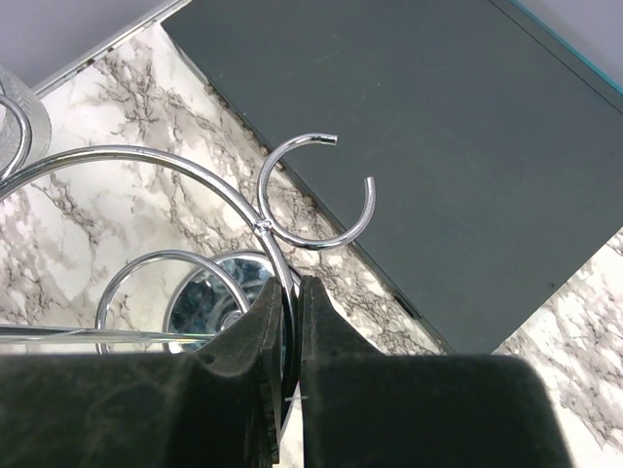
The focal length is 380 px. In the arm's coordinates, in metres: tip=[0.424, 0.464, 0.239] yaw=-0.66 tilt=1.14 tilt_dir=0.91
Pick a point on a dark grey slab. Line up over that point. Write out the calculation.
Dark grey slab: at (490, 145)
Spot straight below the gripper: (312, 317)
Error right in the picture ≈ 0.164 m
Error up in the picture ≈ 0.150 m
Picture right, in the arm's axes = (cos(yaw), sin(yaw)) = (cos(-0.66), sin(-0.66)) = (0.790, -0.613)
Picture up, in the arm's axes = (-sin(yaw), cos(yaw)) = (0.613, 0.790)
Move = error right · picture right + error up · picture up = 0.164 · (0.790, -0.613) + 0.150 · (0.613, 0.790) = (0.222, 0.018) m
Target = tip + move = (0.424, 0.464) + (0.222, 0.018) = (0.646, 0.482) m
Length of the move = √(0.222² + 0.018²) = 0.223 m
Lined up before the move (within 0.02 m)? 0.223 ≥ 0.02, so no
